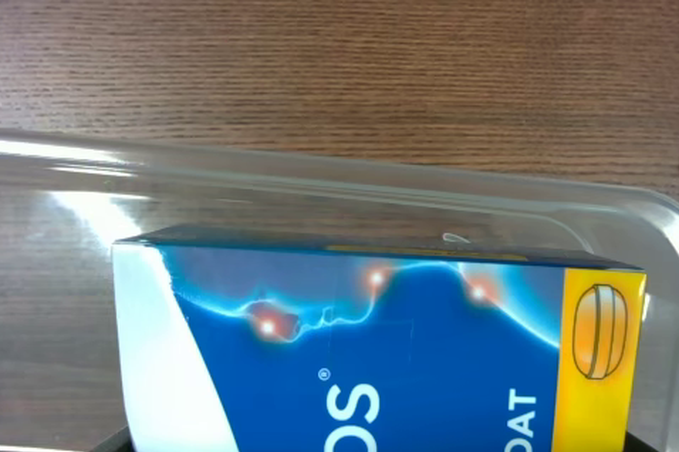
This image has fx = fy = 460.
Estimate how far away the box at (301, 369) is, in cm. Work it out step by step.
Real size ≈ 7.5 cm
Opposite edges: (122, 369), (632, 369)
Size in the image = 632 - 122 = 510 px
Depth = focal length · real size / size in the image = 460 · 7.5 / 510 = 6.8 cm
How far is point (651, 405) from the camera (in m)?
0.197
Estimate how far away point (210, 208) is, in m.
0.185
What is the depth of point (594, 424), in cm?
6.8
